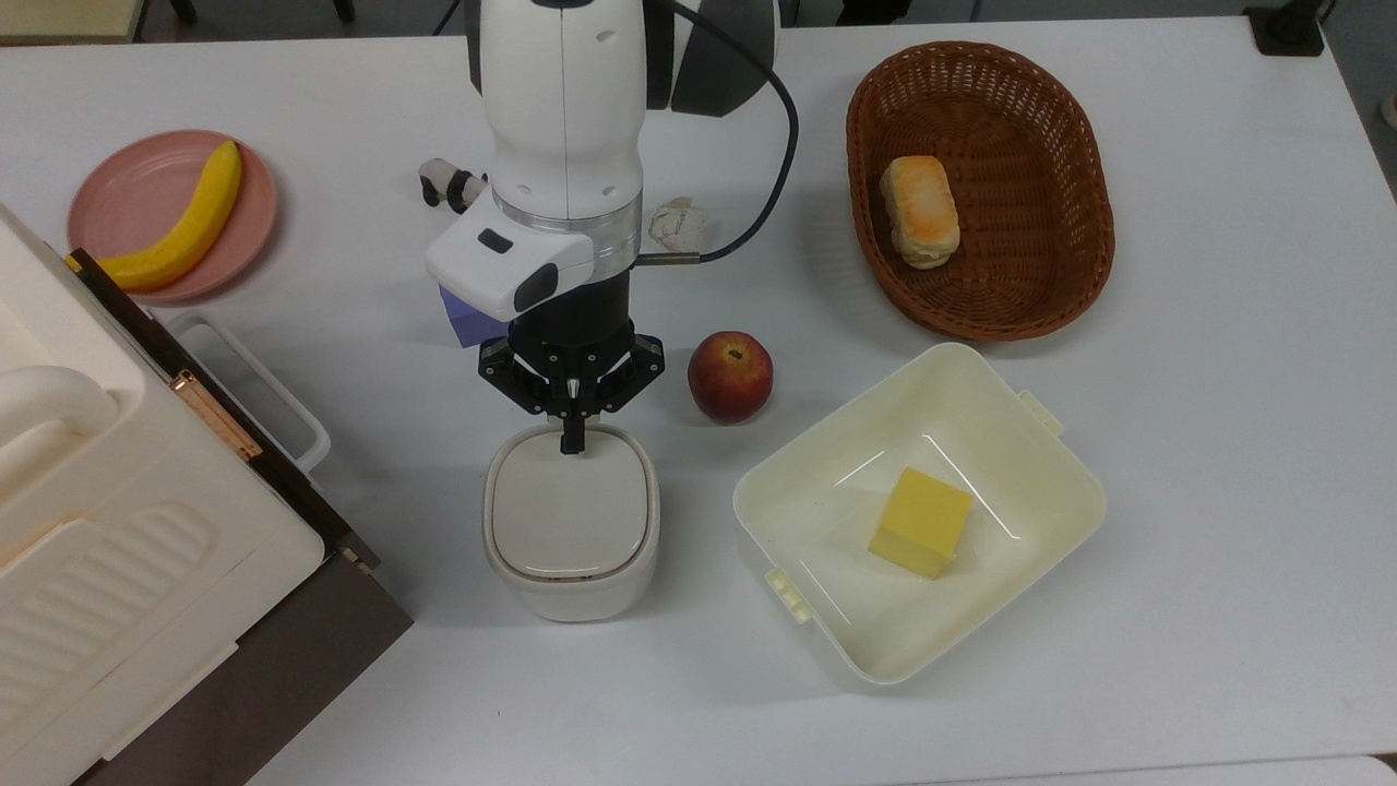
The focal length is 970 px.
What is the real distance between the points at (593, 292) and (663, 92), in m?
0.13
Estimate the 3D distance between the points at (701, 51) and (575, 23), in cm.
11.5
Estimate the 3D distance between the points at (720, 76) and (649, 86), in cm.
4.2
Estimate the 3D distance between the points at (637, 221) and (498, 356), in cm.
14.9
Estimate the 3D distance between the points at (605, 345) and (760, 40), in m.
0.21
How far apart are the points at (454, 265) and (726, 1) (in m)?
0.21
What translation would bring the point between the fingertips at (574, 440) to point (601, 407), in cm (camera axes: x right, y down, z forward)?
2.4, -2.5, -3.3
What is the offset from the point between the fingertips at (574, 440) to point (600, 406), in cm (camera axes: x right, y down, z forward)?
2.3, -2.6, -3.3
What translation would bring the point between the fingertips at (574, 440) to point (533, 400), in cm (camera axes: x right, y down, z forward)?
-2.2, -3.1, -5.2
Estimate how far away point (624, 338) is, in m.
0.64
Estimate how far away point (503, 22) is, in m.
0.47
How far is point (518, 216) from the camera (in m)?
0.54
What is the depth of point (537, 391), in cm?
68.4
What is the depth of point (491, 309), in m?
0.53
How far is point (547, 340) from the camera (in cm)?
60.6
